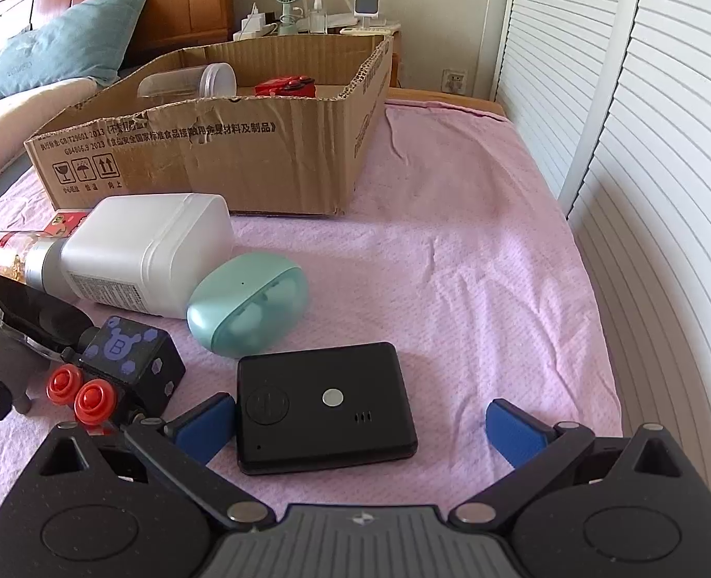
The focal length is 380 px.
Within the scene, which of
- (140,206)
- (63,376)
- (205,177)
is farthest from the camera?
(205,177)

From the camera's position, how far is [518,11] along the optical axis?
0.830 metres

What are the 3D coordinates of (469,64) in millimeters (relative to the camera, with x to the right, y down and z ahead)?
(377, -766, 1108)

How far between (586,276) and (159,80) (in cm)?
39.3

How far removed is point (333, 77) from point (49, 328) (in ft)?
1.199

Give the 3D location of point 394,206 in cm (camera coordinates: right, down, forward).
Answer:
(2.4, -5.2, 24.0)

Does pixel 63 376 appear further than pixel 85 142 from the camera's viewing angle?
No

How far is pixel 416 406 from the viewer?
0.492ft

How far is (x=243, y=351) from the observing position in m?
0.156

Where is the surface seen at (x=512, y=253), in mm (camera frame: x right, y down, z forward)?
(90, -21, 208)

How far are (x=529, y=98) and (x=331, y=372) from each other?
0.953 m

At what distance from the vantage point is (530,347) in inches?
6.47

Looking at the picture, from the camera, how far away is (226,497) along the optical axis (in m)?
0.059

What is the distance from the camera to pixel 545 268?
0.651 ft

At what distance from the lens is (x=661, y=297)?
321mm

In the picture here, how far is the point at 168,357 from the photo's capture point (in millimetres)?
145

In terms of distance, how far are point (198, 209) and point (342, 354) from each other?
9.8 centimetres

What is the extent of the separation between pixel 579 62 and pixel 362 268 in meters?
0.671

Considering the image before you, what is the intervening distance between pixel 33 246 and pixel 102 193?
0.259 ft

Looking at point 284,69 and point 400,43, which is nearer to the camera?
point 284,69

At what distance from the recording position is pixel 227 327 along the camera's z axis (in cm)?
15.3

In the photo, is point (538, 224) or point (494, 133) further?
point (494, 133)

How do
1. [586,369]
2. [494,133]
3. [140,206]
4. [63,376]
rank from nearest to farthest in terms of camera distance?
[63,376]
[586,369]
[140,206]
[494,133]
